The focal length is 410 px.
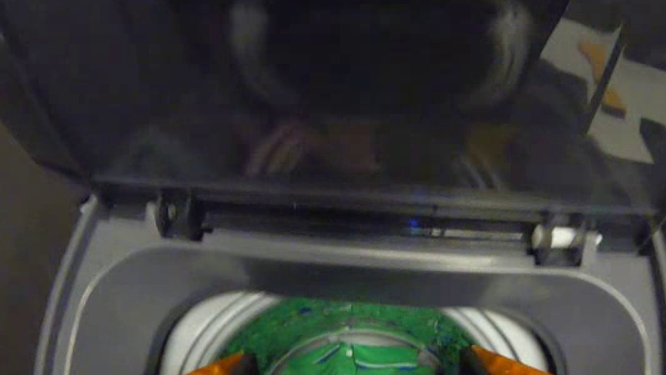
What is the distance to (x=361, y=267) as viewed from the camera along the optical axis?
20.9 centimetres

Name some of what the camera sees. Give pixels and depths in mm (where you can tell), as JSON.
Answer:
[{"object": "washing machine", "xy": [98, 326], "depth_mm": 198}, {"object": "round drum", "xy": [206, 326]}]

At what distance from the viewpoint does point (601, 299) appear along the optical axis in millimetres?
187

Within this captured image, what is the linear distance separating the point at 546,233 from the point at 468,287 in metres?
0.056

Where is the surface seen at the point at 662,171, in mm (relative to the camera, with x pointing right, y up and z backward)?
(162, 10, -155)

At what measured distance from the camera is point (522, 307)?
0.229 metres

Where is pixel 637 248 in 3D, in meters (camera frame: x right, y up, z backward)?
(0.181, -0.042, -0.194)

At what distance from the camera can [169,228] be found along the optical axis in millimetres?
222

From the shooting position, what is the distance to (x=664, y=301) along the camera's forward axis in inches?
6.57

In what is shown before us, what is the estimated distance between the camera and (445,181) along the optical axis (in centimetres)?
18.5

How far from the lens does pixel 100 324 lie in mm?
200

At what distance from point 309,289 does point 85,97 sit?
0.172 m

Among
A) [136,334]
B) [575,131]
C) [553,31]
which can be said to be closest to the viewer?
[553,31]

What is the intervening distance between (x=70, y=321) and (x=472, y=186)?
23.3 cm

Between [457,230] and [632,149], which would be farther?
[457,230]

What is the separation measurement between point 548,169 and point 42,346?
28.8 cm

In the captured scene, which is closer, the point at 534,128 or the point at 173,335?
the point at 534,128

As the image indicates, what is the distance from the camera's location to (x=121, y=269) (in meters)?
0.213
